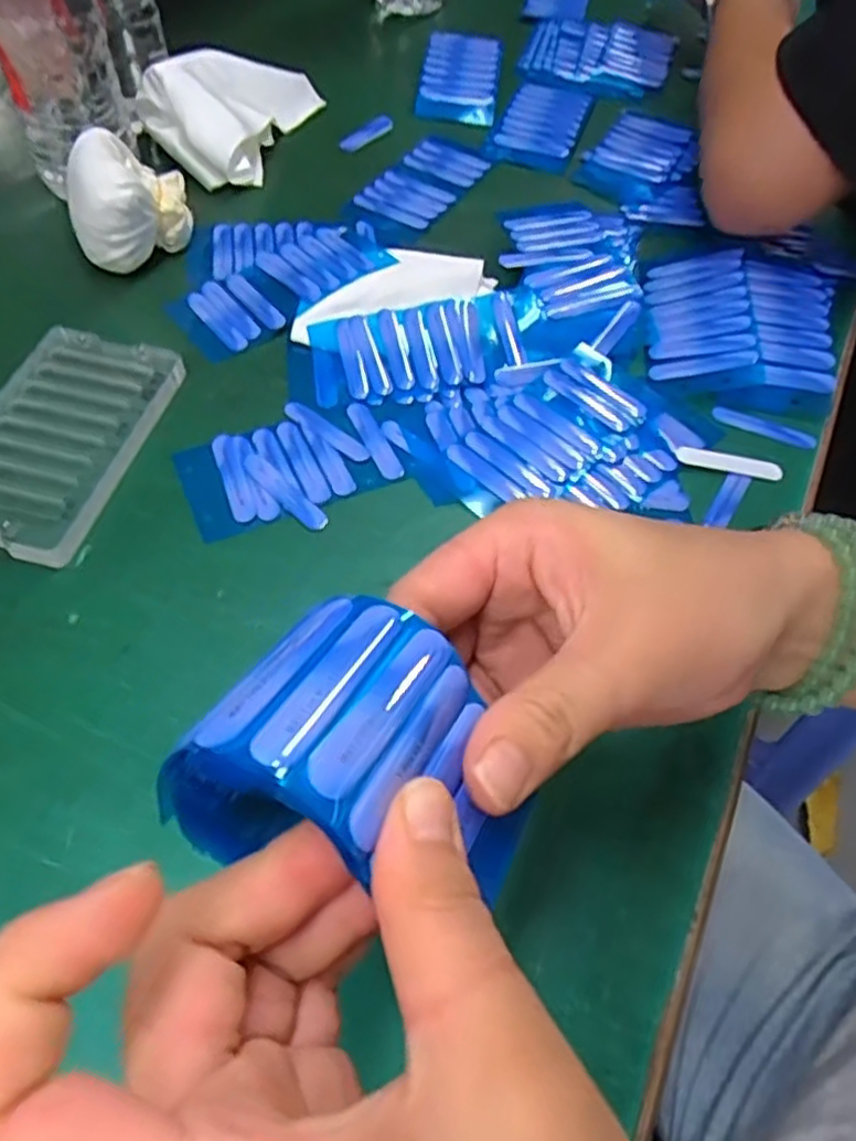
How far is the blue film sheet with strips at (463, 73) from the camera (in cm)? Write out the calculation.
Edges: (468, 35), (453, 122)
Actual size ~ 6.3 cm
Size in the image = sqrt((468 - 453)**2 + (122 - 35)**2) = 88 px
Focal length ~ 760 px
Depth = focal length * actual size / size in the image = 760 * 6.3 / 88 = 54.4 cm
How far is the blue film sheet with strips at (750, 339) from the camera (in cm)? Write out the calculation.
Edges: (647, 329), (831, 329)
Actual size ~ 9.6 cm
Size in the image = 831 - 647 = 184 px
Depth = focal length * actual size / size in the image = 760 * 9.6 / 184 = 39.7 cm
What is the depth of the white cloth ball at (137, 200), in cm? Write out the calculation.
Edges: (108, 131), (108, 273)
Actual size ~ 7.5 cm
Size in the image = 273 - 131 = 142 px
Depth = focal length * actual size / size in the image = 760 * 7.5 / 142 = 40.1 cm
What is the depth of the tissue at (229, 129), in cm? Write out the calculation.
Edges: (134, 105), (324, 105)
Actual size ~ 12.2 cm
Size in the image = 324 - 134 = 190 px
Depth = focal length * actual size / size in the image = 760 * 12.2 / 190 = 48.8 cm
